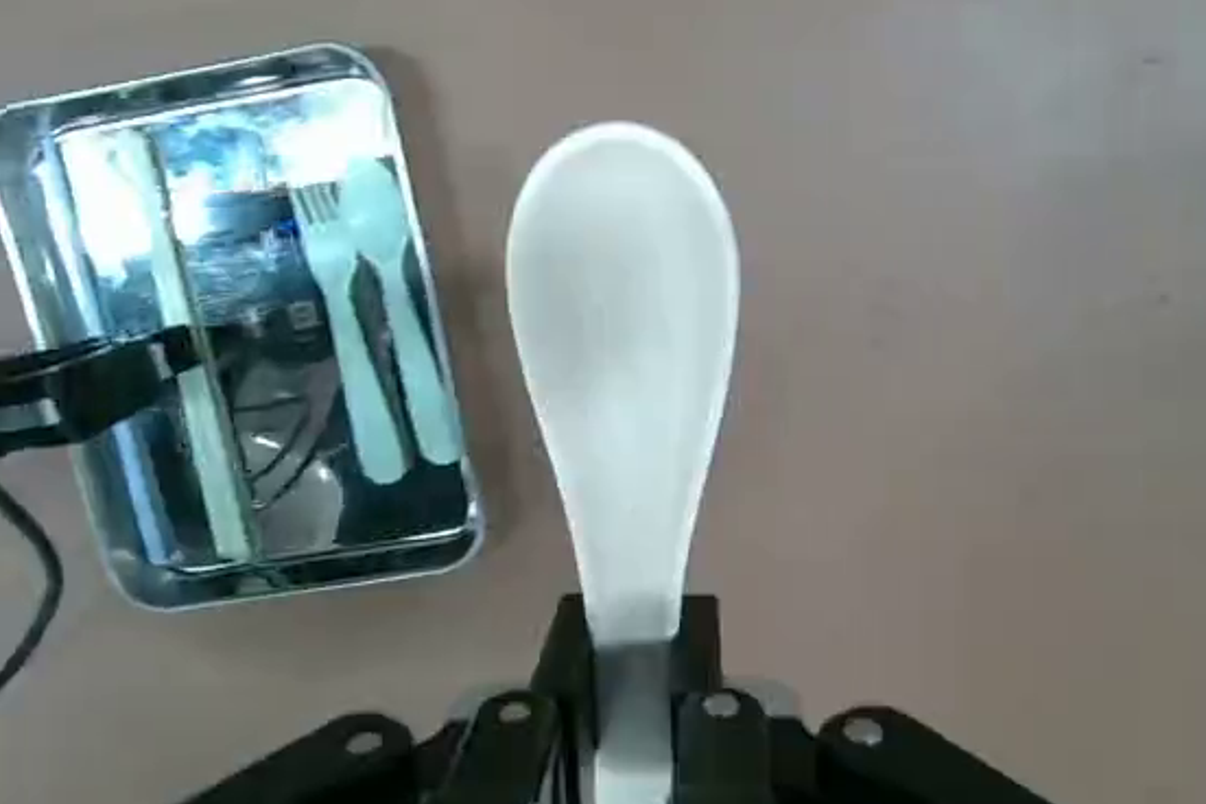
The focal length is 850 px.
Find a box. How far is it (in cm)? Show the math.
Location: (208, 77)
Endpoints: (177, 73), (290, 591)
Apparent span = sqrt((290 - 177)**2 + (591 - 73)**2) = 530 px
Real span ~ 27.0 cm
Depth = focal length * real span / apparent span = 850 * 27.0 / 530 = 43.3 cm
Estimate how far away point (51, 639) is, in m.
0.475
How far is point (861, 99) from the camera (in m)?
0.400
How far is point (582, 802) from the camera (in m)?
0.124
